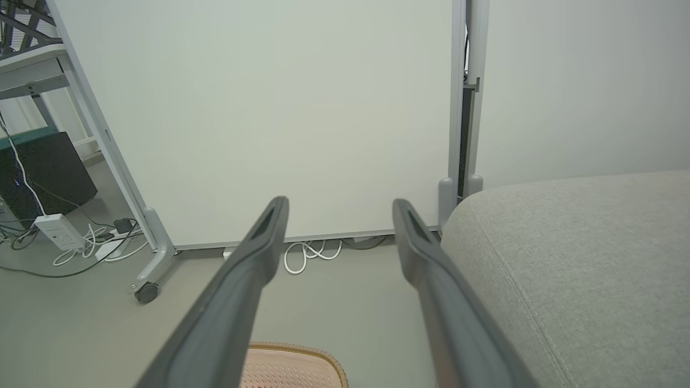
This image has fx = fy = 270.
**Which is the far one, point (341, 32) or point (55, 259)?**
Point (55, 259).

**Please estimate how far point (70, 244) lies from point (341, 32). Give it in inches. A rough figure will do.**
54 inches.

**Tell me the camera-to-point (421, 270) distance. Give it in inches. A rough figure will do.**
3 inches.

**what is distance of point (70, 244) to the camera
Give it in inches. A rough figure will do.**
42 inches.

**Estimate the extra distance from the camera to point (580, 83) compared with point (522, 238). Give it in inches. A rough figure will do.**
11 inches.

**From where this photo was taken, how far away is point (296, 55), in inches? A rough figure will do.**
25 inches.

